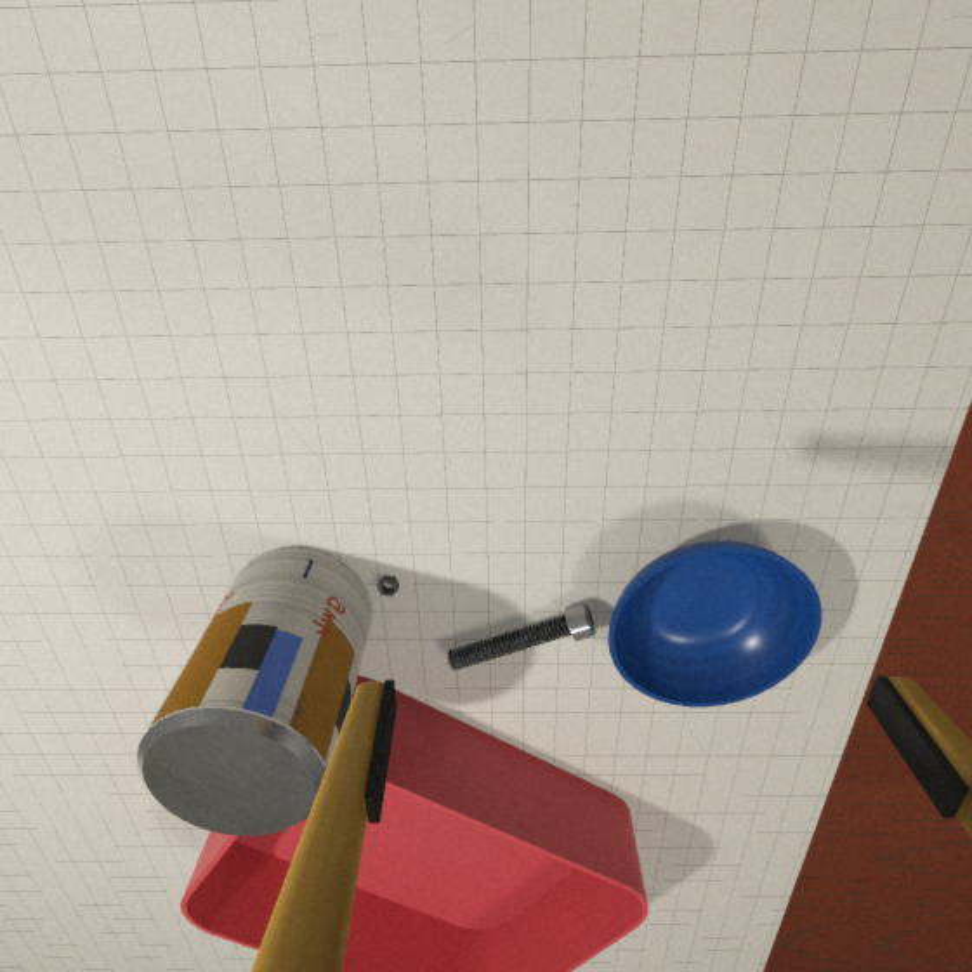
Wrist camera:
Lateral offset direction of the nut relative to the TCP: left or right?
[A] left
[B] right

[A] left

is the bowl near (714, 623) more right than the gripper fingers
[A] Yes
[B] No

[A] Yes

sideways + vertical offset from gripper axis to the bin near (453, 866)
[A] right 0.055 m, up 0.343 m
[B] right 0.055 m, down 0.343 m
[C] left 0.055 m, up 0.343 m
[D] left 0.055 m, down 0.343 m

[D] left 0.055 m, down 0.343 m

Check whether the bolt lies right of the TCP.
[A] Yes
[B] No

[B] No

Determine if the end effector, advanced 0.09 m along its pointing direction, would still be short of the bowl.
[A] No
[B] Yes

[B] Yes

How should I move — left/right, up/down — so the gripper aims at the can?
[A] right 0.118 m, up 0.075 m
[B] left 0.118 m, down 0.075 m
[C] left 0.118 m, up 0.075 m
[D] right 0.118 m, down 0.075 m

[B] left 0.118 m, down 0.075 m

Exercise: find the lateral displacement from the fingertips to pixel (205, 438).
[A] right 0.163 m
[B] left 0.163 m

[B] left 0.163 m

Relative to the gripper, how far over to the left or right is pixel (851, 176)?
[A] left 0.104 m
[B] right 0.104 m

[B] right 0.104 m

